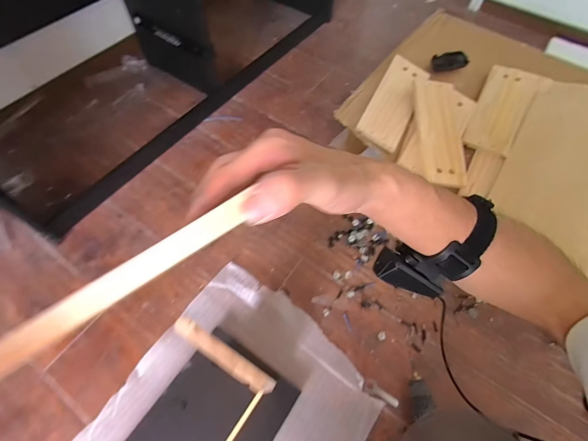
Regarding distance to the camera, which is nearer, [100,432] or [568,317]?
[568,317]

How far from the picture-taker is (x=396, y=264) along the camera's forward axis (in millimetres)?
292

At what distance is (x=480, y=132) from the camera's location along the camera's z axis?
2.597 feet

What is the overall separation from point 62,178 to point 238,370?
0.787m

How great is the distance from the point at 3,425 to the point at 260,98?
95.1 cm

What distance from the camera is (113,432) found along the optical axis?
0.550 meters

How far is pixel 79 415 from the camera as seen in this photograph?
22.30 inches

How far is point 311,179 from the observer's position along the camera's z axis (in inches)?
7.31

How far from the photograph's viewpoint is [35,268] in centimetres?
70.5

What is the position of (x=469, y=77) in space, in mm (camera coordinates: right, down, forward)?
(487, -398, 862)

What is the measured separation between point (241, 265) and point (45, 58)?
78.9 cm

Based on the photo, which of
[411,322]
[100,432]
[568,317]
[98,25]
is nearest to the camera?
[568,317]

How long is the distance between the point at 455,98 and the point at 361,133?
0.278 m

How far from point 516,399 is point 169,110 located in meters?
1.108

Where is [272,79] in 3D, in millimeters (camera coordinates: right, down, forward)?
(-70, -455, 1005)

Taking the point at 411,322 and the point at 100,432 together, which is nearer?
the point at 100,432

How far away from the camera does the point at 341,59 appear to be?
104.3 cm

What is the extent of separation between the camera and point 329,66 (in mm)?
1034

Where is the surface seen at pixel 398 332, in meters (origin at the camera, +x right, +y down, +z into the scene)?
(0.216, 0.231, 0.644)

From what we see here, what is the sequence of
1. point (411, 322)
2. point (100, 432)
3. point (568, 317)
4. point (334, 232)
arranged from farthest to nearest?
point (334, 232) > point (411, 322) > point (100, 432) > point (568, 317)

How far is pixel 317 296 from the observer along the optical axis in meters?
0.685

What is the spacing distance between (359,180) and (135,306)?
0.622 meters
